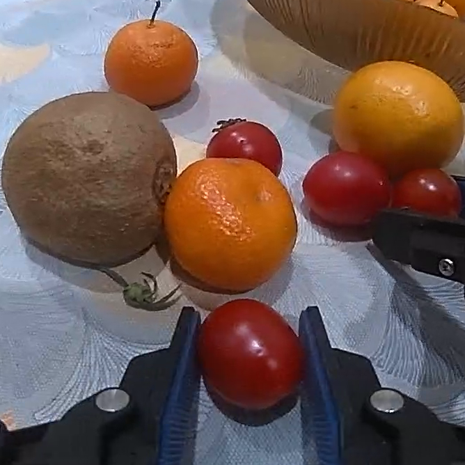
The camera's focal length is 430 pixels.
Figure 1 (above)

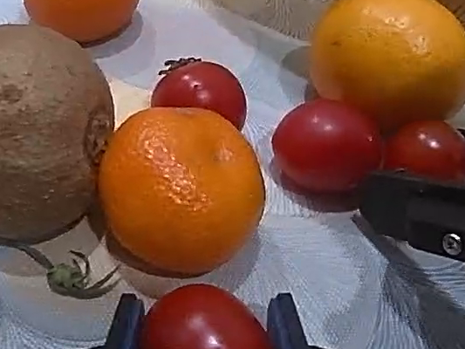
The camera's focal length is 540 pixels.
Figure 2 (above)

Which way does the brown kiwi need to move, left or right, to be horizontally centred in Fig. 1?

right

